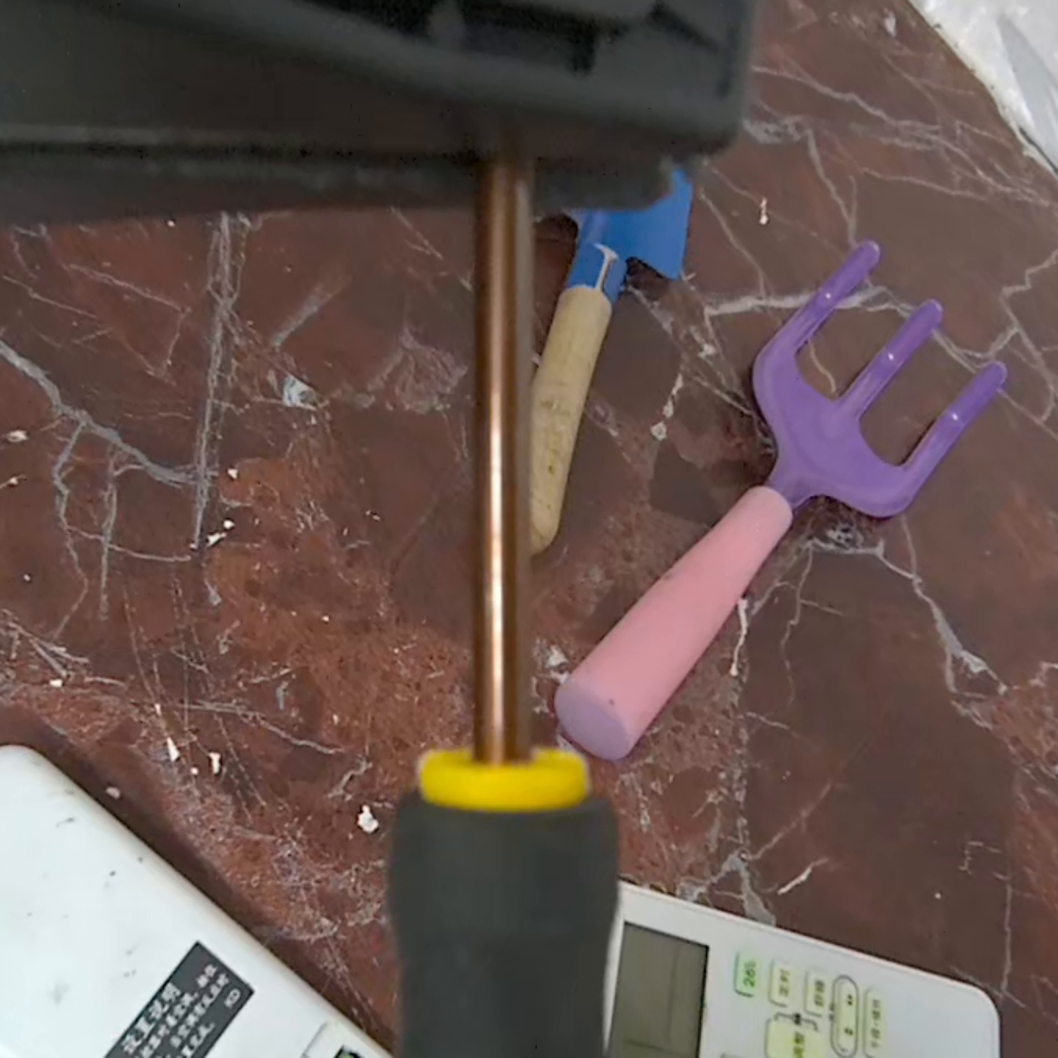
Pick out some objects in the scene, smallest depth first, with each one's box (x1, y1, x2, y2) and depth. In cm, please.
- purple and pink toy fork: [556, 243, 1005, 761], 28.7 cm
- blue toy shovel: [529, 171, 692, 552], 37.5 cm

